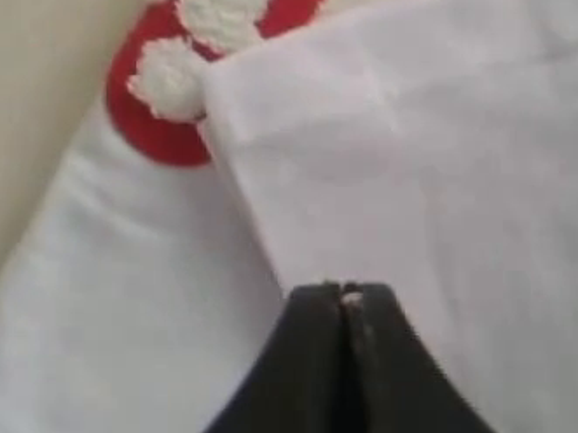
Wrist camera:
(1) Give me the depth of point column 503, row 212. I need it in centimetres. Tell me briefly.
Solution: 20.0 cm from the camera.
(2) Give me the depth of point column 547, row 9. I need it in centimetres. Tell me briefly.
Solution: 19.4 cm from the camera.
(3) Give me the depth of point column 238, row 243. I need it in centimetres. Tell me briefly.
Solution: 22.7 cm from the camera.
